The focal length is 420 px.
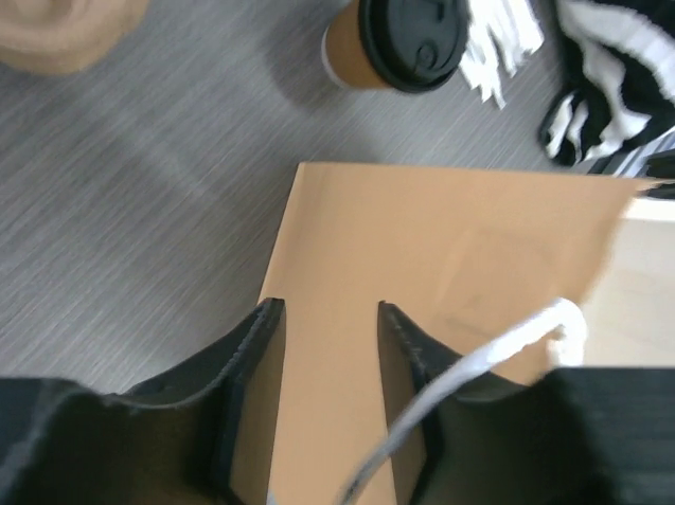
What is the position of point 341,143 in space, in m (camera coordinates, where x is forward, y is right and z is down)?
(0.374, 0.004, -0.098)

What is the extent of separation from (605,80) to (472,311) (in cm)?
44.1

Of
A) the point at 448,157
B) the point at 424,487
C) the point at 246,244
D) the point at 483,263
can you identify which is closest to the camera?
the point at 424,487

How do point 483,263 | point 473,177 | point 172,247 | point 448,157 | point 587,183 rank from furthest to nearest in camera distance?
point 448,157, point 172,247, point 473,177, point 483,263, point 587,183

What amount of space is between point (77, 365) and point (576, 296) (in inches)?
12.95

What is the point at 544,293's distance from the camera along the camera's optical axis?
14.5 cm

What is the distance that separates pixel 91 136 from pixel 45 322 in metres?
0.135

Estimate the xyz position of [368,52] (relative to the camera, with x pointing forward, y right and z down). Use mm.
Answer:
(273, 20, -132)

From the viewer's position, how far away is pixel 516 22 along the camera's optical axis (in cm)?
41.0

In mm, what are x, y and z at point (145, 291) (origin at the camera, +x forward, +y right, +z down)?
(320, -148, 30)

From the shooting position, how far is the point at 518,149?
0.484 metres

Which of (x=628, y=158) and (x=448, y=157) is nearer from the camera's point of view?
(x=448, y=157)

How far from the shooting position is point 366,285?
0.759 ft

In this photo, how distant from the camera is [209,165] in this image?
0.324m

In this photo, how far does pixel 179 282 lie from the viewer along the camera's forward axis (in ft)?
1.084

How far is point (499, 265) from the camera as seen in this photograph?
0.532ft

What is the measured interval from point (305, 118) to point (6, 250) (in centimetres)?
23.7

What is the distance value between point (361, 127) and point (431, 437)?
34.7 cm

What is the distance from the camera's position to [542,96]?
48.5cm

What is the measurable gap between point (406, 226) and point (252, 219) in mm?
171

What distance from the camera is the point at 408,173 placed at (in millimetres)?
231

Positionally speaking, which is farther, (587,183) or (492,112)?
(492,112)

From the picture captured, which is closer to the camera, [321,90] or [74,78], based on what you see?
[74,78]
